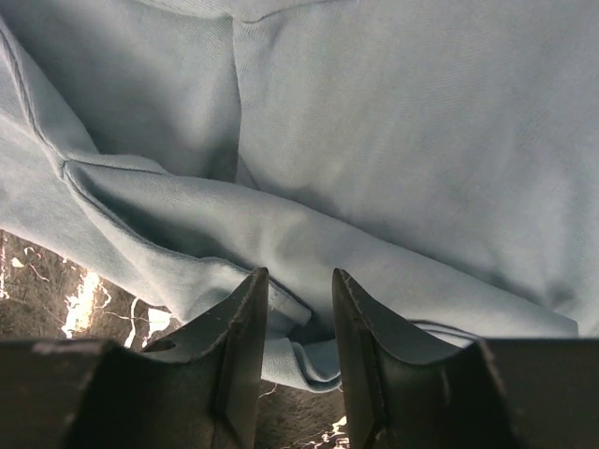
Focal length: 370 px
the spot at pixel column 87, row 293 depth value	20.4 cm
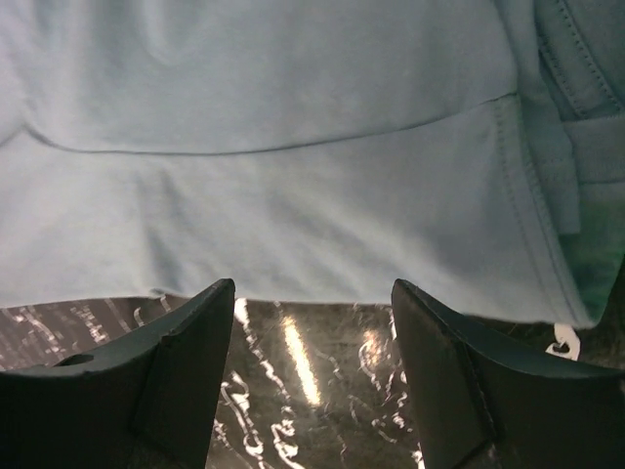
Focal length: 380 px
the spot at pixel column 437, row 25 depth value	12.1 cm
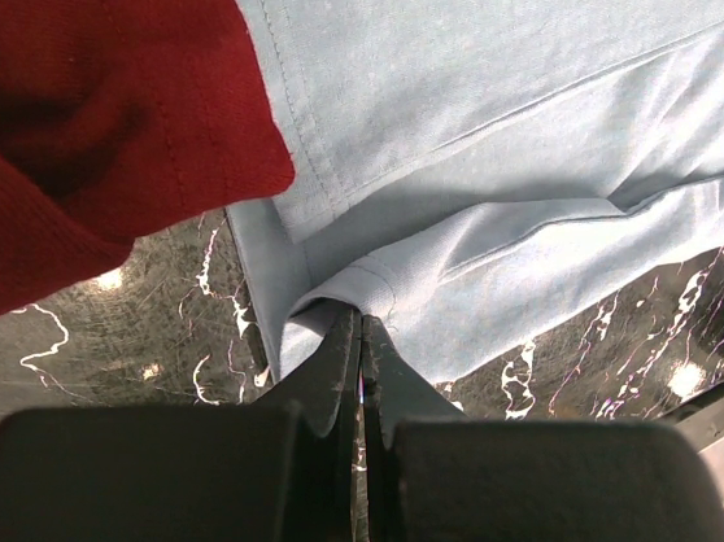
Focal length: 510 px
the spot at pixel column 151, row 78 depth value	7.7 cm
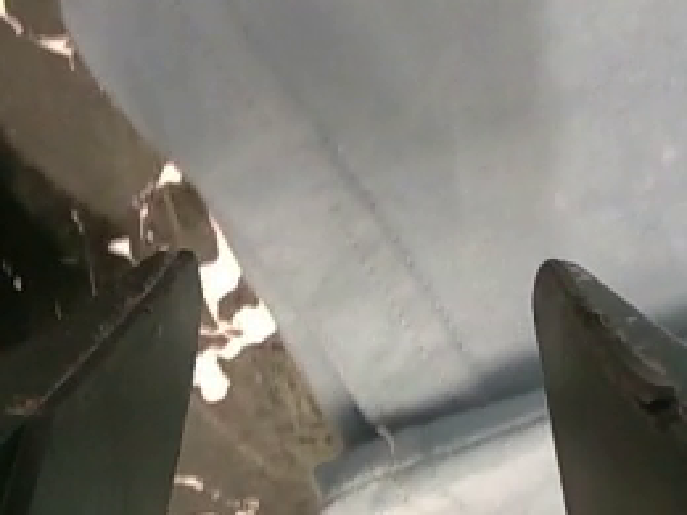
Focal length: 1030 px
the spot at pixel column 33, row 59 depth value	16.9 cm
